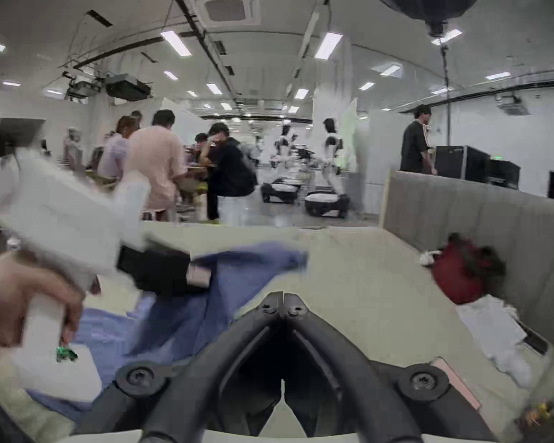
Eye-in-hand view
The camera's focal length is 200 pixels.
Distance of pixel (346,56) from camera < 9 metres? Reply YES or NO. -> YES
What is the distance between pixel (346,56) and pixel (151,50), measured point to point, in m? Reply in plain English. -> distance from pixel (346,56) to pixel (151,50) is roughly 6.70 metres
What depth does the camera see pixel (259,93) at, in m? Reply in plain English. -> Measured from the camera, pixel (259,93) is 7.58 metres away.
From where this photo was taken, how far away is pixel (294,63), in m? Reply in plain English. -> Relative to the camera, pixel (294,63) sits at a depth of 6.03 metres.
